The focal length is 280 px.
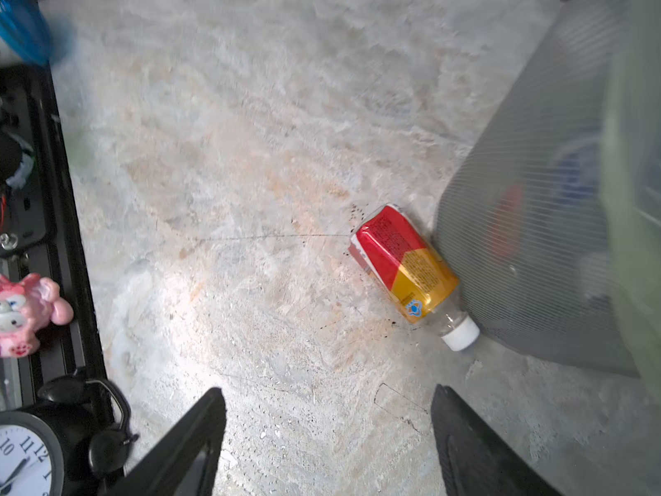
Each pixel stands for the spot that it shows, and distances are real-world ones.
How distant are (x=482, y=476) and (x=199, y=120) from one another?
0.399m

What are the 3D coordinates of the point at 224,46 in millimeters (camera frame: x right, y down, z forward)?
(-147, -261, 378)

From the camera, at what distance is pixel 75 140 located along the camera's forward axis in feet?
1.084

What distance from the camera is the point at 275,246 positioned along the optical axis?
0.302m

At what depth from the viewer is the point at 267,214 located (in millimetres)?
312

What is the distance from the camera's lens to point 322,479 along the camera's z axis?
0.803ft

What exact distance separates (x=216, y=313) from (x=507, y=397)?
0.957 ft

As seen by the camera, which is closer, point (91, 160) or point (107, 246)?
point (107, 246)

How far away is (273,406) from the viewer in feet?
0.845

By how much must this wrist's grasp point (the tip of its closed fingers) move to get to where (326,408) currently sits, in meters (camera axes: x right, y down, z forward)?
(-0.001, 0.089, 0.165)

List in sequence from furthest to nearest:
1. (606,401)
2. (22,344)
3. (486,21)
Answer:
(486,21), (606,401), (22,344)

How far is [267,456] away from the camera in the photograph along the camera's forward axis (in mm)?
246

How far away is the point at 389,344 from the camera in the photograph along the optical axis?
0.916 feet

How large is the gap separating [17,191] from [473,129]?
0.531 m

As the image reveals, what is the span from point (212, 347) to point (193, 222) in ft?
0.422

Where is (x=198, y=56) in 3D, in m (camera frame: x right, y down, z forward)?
(-0.183, -0.247, 0.375)

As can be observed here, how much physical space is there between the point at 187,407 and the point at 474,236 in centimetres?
28.7

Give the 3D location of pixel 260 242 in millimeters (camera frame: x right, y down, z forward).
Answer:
(-76, -5, 302)

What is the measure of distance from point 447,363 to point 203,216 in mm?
294

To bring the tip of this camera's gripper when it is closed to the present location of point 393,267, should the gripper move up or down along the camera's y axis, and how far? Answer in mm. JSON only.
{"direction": "up", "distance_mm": 34}

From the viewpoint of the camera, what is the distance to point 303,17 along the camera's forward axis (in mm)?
395

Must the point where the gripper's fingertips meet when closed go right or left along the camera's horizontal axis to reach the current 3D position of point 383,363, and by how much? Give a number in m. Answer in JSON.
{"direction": "right", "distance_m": 0.054}

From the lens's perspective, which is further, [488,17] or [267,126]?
[488,17]

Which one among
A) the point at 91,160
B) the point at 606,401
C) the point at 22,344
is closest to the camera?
the point at 22,344

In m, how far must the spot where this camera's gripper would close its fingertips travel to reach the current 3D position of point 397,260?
0.167

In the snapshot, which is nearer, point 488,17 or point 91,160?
point 91,160

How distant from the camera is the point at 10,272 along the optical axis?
272 millimetres
